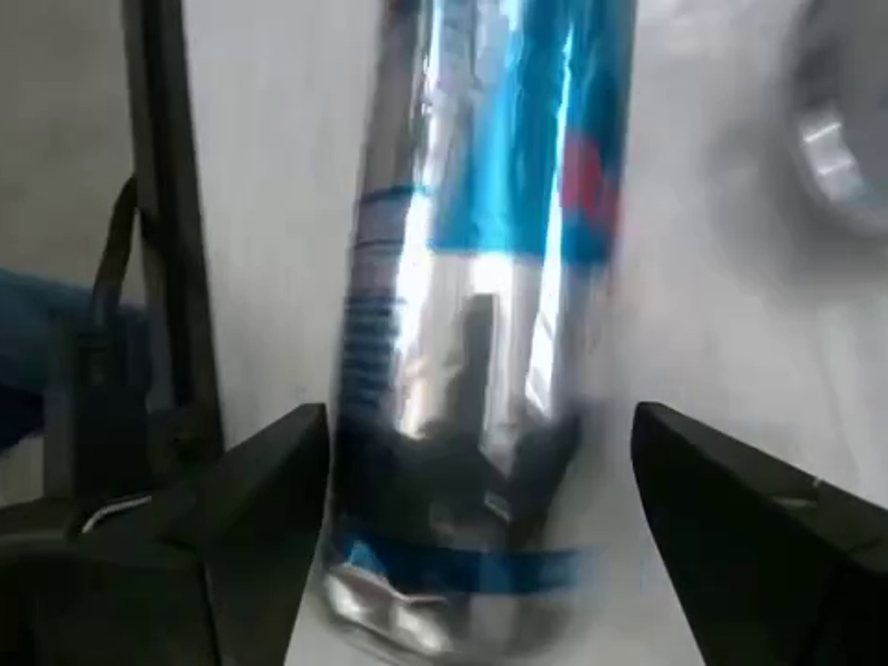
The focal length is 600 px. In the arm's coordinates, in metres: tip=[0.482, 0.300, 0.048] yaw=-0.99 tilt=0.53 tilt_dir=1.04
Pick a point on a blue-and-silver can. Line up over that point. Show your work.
Blue-and-silver can: at (480, 278)
Spot straight below the gripper: (489, 433)
Error right in the picture ~ 0.003 m
Error up in the picture ~ 0.024 m
Picture right, in the arm's axes = (cos(yaw), sin(yaw)) = (cos(-0.99), sin(-0.99)) = (0.549, -0.836)
Picture up, in the arm's axes = (-sin(yaw), cos(yaw)) = (0.836, 0.549)
Move = error right * picture right + error up * picture up = 0.003 * (0.549, -0.836) + 0.024 * (0.836, 0.549) = (0.022, 0.011) m
New position = tip + move = (0.482, 0.300) + (0.022, 0.011) = (0.504, 0.311) m
Length of the move = sqrt(0.022**2 + 0.011**2) = 0.025 m
Lined up before moving (within 0.02 m)? 0.025 >= 0.02, so no
